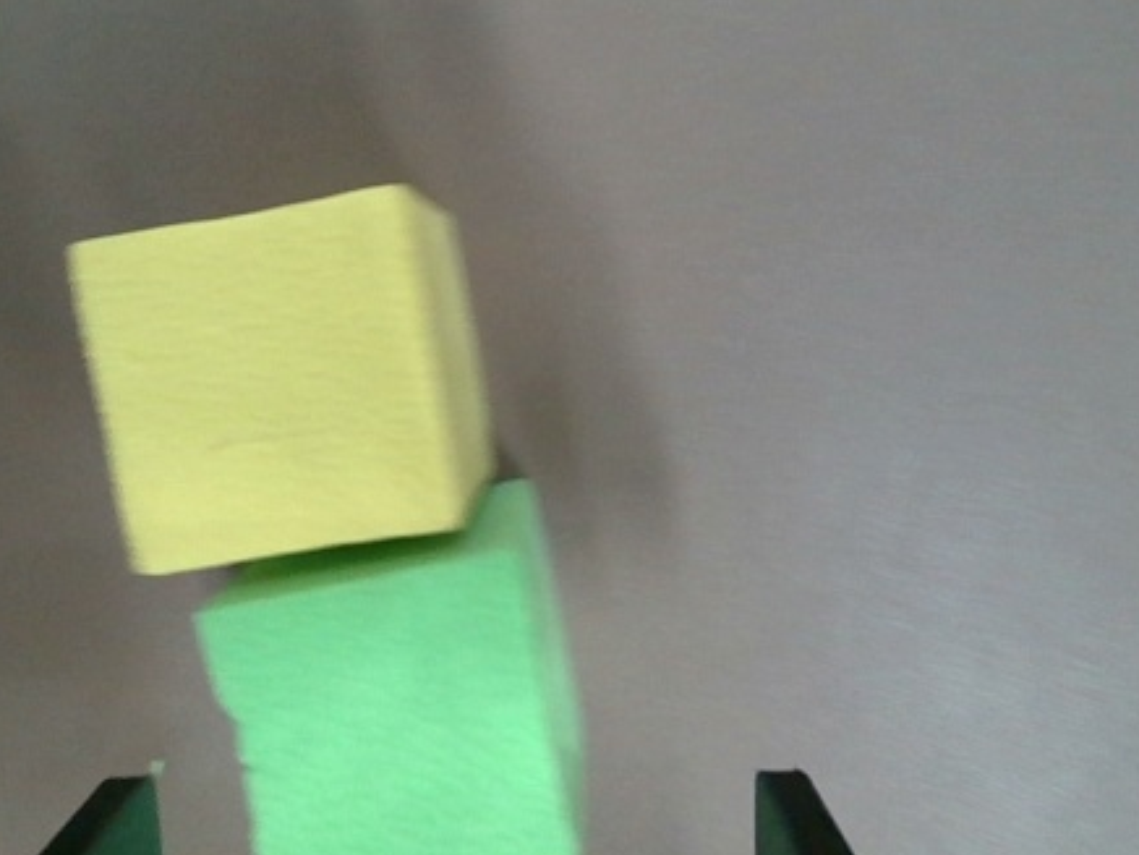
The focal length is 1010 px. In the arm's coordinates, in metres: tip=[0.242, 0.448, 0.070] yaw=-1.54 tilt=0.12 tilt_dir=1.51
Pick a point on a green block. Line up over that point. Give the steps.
Green block: at (395, 733)
Spot straight below the gripper: (473, 747)
Offset right in the picture ≈ -0.013 m
Offset up in the picture ≈ 0.002 m
Picture right, in the arm's axes = (cos(yaw), sin(yaw)) = (cos(-1.54), sin(-1.54)) = (0.031, -1.000)
Picture up, in the arm's axes = (-sin(yaw), cos(yaw)) = (1.000, 0.031)
Move = offset right · picture right + offset up · picture up = -0.013 · (0.031, -1.000) + 0.002 · (1.000, 0.031) = (0.002, 0.013) m
Goal = tip + move = (0.242, 0.448) + (0.002, 0.013) = (0.244, 0.461) m
Length of the move = √(0.002² + 0.013²) = 0.013 m
Lined up already (within 0.02 m)? 0.013 < 0.02, so yes
